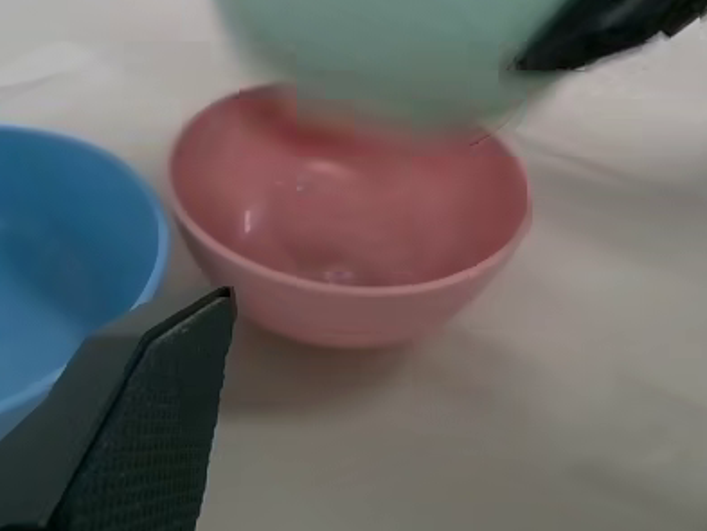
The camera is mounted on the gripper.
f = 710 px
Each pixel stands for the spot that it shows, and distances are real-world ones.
[request] How far does the spot at pixel (148, 225) sit from the spot at pixel (346, 254)?
[reply] 8.6 cm
[request] Out of the spot at pixel (693, 17) and the spot at pixel (171, 429), which is closer in?
[reply] the spot at pixel (171, 429)
[request] Of the spot at pixel (148, 225) and the spot at pixel (362, 164), which lies nearer to the camera?
[reply] the spot at pixel (148, 225)
